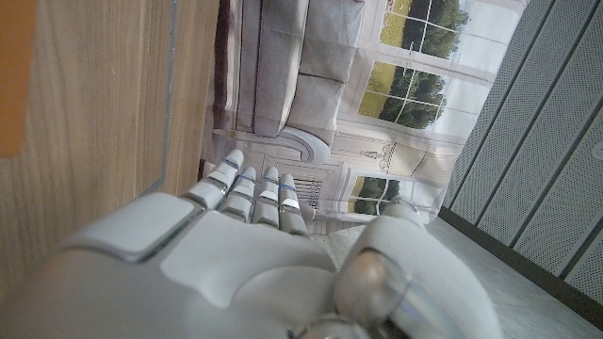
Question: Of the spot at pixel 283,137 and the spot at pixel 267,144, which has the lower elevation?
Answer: The spot at pixel 267,144.

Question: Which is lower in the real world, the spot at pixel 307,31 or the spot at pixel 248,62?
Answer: The spot at pixel 248,62.

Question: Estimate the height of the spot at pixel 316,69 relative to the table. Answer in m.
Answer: 0.287m.

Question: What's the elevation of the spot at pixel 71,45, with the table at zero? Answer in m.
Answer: 0.000m.

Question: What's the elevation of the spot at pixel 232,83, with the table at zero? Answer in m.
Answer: 0.057m.

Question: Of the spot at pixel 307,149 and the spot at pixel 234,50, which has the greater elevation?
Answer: The spot at pixel 307,149.

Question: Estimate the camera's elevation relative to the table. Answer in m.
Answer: 0.165m.

